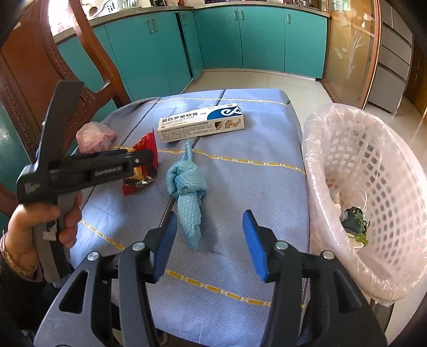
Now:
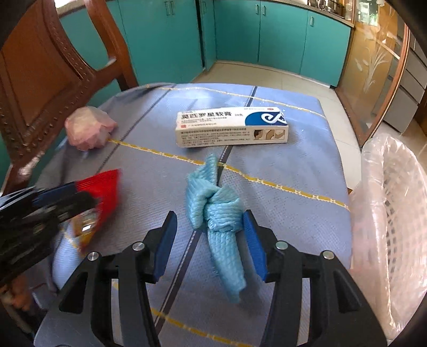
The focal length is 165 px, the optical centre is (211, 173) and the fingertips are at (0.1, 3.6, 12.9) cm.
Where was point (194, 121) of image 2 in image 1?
[170, 123]
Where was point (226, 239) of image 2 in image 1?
[187, 198]
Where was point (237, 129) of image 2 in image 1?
[201, 123]
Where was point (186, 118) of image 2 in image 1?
[165, 122]
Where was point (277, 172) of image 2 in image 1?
[234, 150]
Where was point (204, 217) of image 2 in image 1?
[174, 186]
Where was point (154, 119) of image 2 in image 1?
[144, 126]
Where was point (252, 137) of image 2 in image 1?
[214, 128]
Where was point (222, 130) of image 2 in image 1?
[190, 126]
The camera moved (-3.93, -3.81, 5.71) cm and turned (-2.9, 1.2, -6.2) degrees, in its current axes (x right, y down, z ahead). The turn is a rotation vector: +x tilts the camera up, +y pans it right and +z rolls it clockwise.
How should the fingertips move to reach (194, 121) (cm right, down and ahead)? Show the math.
Match in image 1: (170, 123)
Lens distortion: too large to triangulate
Depth: about 17.8 cm
Right of the camera: about -1.9 cm
Down from the camera: about -5.8 cm
Offset = (right, down, depth) - fingertips = (-1.9, -5.8, 17.8) - (0.1, 3.6, 12.9) = (-2.0, -9.4, 4.9) cm
If I closed now, would that point be between the fingertips? no
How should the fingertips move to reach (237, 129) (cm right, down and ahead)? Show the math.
Match in image 1: (201, 123)
Lens distortion: small
Without the rotation = (201, 123) rotated by (2.9, -1.2, 6.2) degrees = (203, 113)
Parallax in x = 203 - 237 = -34 px
Pixels from centre = 203 - 211 = -8 px
Depth = (focal length * move right - pixels from centre * move ahead) / parallax = (165 * (-3.93) - (-8) * 5.71) / (-34) = (-648.45 - (-45.68)) / (-34) = -602.77 / (-34) = 17.7 cm
Right of the camera: about 2.9 cm
Down from the camera: about -4.9 cm
Offset = (right, down, depth) - fingertips = (2.9, -4.9, 17.7) - (0.1, 3.6, 12.9) = (2.8, -8.5, 4.8) cm
If I closed now, would that point be between the fingertips? no
